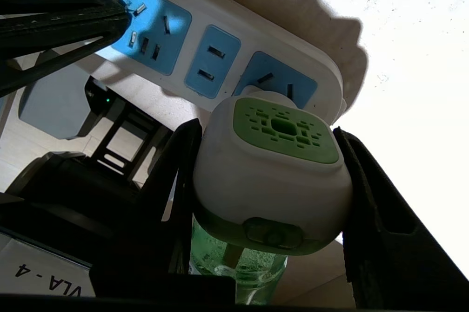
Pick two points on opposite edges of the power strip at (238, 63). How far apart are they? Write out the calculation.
Real size: about 12.9 cm
Endpoints: (127, 8), (340, 114)
Size in the image = sqrt((340 - 127)^2 + (114 - 8)^2) = 238 px
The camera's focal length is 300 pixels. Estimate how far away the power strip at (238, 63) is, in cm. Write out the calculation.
Distance = focal length * real size / size in the image = 300 * 12.9 / 238 = 16.3 cm
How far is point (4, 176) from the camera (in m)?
1.454
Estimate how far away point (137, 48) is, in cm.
16.7
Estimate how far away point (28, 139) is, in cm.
130.6
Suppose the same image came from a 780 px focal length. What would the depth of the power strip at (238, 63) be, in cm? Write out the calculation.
Distance = focal length * real size / size in the image = 780 * 12.9 / 238 = 42.3 cm
